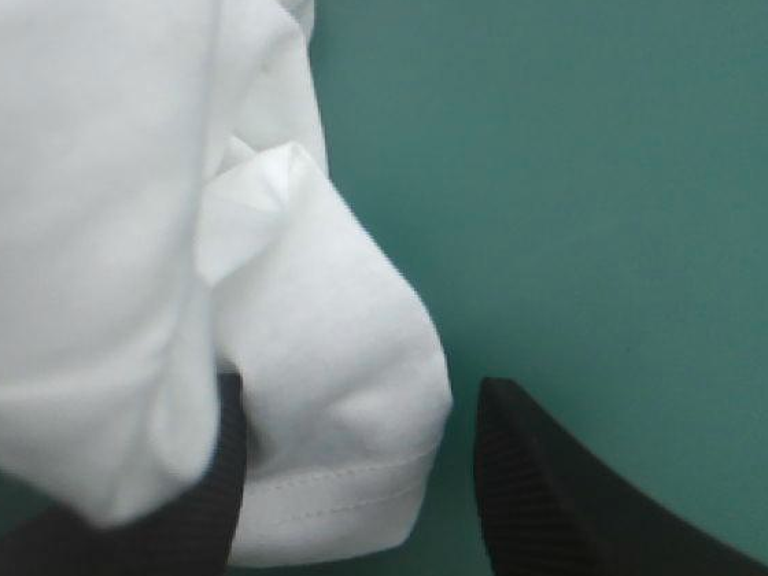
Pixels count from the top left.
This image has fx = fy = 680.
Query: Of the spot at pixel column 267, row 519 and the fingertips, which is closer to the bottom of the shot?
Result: The spot at pixel column 267, row 519 is closer to the bottom edge than the fingertips.
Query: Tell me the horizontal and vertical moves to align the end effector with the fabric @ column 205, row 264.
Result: Shift 2.4 cm to the left and 3.5 cm up.
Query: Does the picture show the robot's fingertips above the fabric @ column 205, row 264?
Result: No.
